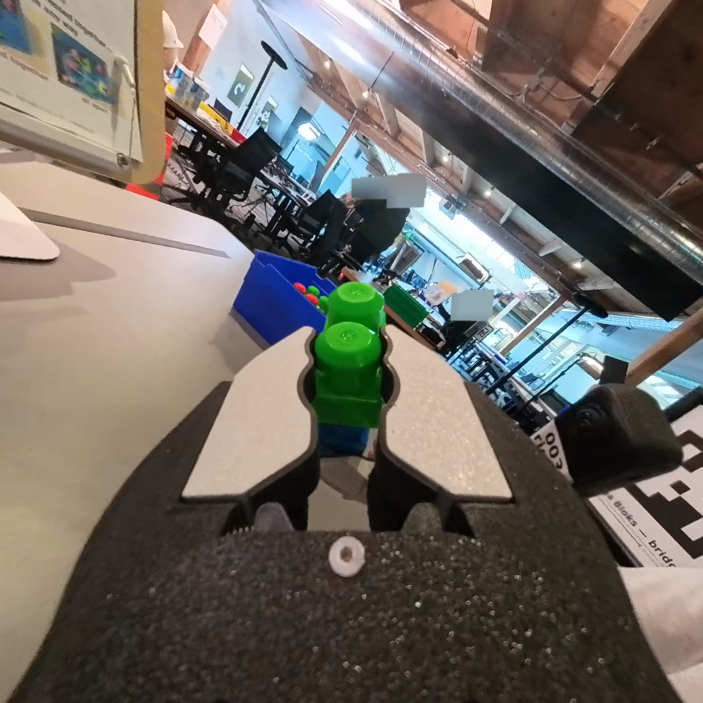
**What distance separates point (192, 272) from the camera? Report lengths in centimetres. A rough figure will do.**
Looks like 49 centimetres.

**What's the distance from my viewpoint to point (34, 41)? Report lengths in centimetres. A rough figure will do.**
The camera is 22 centimetres from point (34, 41).

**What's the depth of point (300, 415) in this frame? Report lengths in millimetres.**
Estimated at 81 millimetres.

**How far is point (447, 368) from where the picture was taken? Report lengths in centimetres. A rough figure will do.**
Somewhere near 10 centimetres.

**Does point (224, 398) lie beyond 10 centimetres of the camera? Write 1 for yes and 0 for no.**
0

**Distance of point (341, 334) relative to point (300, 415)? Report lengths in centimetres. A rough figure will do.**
Approximately 4 centimetres.

